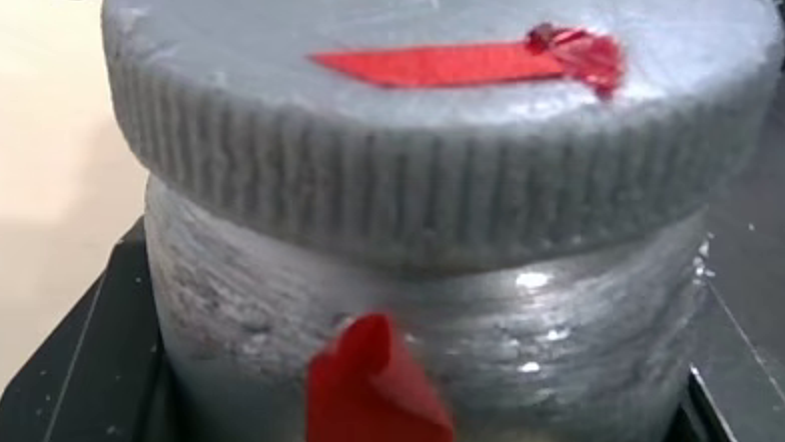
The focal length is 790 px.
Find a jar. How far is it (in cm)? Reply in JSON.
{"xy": [557, 383], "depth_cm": 5.5}
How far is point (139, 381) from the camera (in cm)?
6.2
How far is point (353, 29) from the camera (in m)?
0.057
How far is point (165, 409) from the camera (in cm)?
6.4
